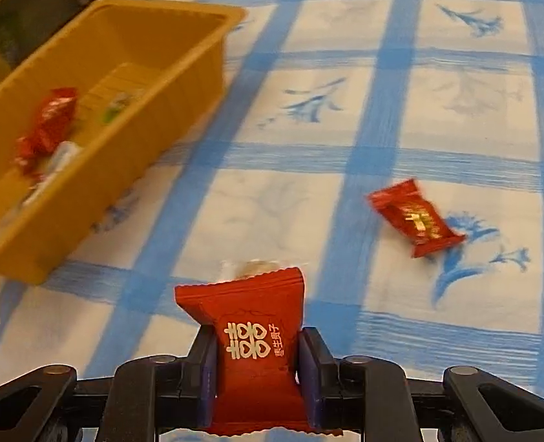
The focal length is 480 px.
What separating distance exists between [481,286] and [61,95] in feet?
1.21

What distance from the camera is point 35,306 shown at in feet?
0.99

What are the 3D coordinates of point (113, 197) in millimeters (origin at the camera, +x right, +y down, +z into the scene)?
(-113, -17, 332)

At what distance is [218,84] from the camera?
36.5 cm

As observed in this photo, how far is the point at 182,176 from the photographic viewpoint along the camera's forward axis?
0.33 meters

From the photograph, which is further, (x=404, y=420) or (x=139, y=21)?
(x=139, y=21)

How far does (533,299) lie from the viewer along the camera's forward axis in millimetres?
212

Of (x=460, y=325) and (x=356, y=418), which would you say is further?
(x=460, y=325)

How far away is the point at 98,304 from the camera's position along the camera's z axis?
11.29 inches

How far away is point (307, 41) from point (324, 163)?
0.15 meters

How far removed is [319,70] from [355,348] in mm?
227

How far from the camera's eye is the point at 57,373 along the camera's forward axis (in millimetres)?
86

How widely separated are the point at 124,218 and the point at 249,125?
111 mm

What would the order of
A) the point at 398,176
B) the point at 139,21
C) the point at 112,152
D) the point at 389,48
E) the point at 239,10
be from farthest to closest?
the point at 139,21
the point at 389,48
the point at 239,10
the point at 112,152
the point at 398,176

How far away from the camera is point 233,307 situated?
142 mm

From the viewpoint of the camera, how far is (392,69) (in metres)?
0.34

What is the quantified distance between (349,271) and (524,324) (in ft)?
0.31

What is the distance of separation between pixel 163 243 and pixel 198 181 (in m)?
0.05

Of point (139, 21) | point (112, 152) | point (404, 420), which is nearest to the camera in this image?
point (404, 420)

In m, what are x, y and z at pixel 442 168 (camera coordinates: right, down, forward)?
(0.101, -0.031, 0.274)

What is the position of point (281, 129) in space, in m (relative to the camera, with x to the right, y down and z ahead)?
(0.007, -0.064, 0.334)

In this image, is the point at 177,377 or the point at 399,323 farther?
the point at 399,323

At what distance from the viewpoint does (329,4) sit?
0.42 meters
